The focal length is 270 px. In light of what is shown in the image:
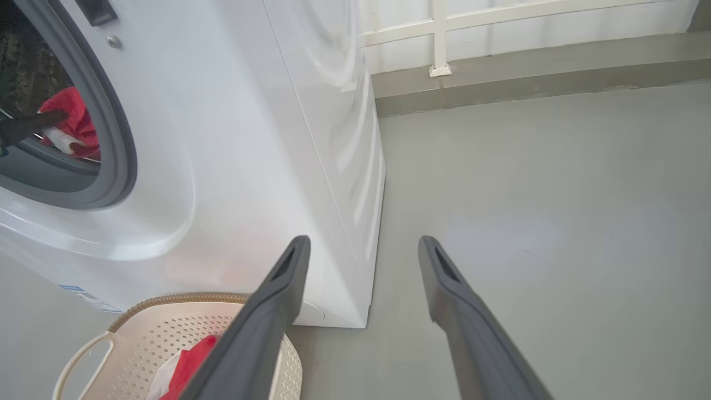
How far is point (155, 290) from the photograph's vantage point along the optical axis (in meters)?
0.456

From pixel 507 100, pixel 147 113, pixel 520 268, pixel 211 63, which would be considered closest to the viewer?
pixel 211 63

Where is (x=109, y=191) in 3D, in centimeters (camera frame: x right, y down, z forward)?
(-28.6, -3.6, 30.9)

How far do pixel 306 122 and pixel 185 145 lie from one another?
104mm

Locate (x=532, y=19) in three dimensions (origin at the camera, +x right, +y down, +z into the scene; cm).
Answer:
(67.5, -77.4, 100.3)

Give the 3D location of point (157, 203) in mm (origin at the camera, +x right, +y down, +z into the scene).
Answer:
(-230, -22, 314)

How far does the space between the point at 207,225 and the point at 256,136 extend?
143mm

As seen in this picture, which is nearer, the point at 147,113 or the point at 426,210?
the point at 147,113

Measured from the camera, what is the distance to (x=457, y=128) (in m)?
0.900

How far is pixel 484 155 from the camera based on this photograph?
77.6cm

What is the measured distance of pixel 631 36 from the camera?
950mm

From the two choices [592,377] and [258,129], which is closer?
[258,129]

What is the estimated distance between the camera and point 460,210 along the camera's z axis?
0.648 metres

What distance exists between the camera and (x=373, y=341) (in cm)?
47.1

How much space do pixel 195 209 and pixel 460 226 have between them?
521mm

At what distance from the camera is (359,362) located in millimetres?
452

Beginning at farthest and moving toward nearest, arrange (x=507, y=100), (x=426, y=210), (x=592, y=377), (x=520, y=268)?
(x=507, y=100) → (x=426, y=210) → (x=520, y=268) → (x=592, y=377)

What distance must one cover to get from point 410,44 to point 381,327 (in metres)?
1.080

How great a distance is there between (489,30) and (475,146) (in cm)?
60.7

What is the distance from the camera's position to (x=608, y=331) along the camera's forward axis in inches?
15.87

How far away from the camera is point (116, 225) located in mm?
360

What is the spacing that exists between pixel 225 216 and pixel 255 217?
35 millimetres

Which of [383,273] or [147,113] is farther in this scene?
[383,273]
